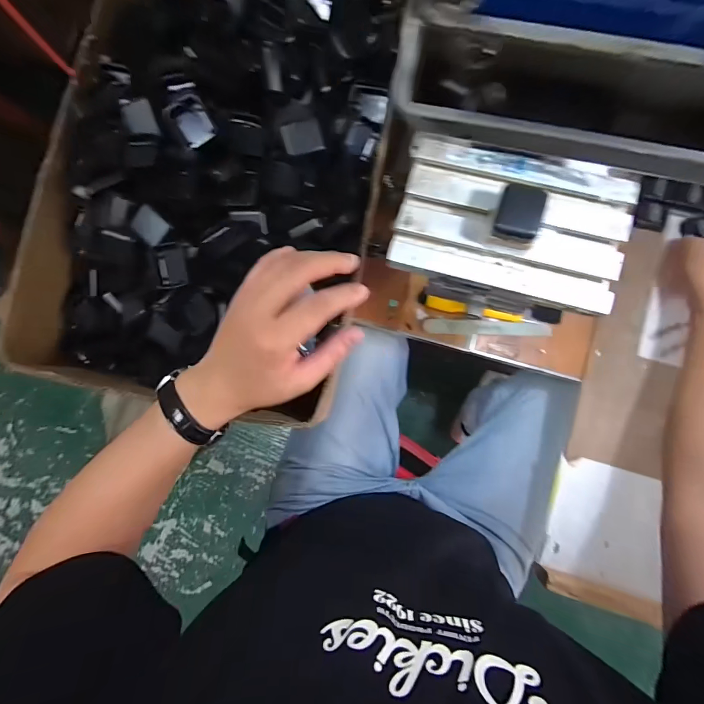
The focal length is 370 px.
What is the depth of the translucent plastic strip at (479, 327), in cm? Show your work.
Endpoints: (422, 325), (552, 329)
Physical span ≈ 18.6 cm
Apparent span = sqrt((552 - 422)^2 + (329 - 325)^2) = 130 px
Depth = focal length * physical span / apparent span = 370 * 18.6 / 130 = 52.9 cm
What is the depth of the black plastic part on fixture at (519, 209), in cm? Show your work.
Endpoints: (526, 185), (513, 240)
Physical span ≈ 4.7 cm
Apparent span = sqrt((526 - 513)^2 + (240 - 185)^2) = 57 px
Depth = focal length * physical span / apparent span = 370 * 4.7 / 57 = 30.5 cm
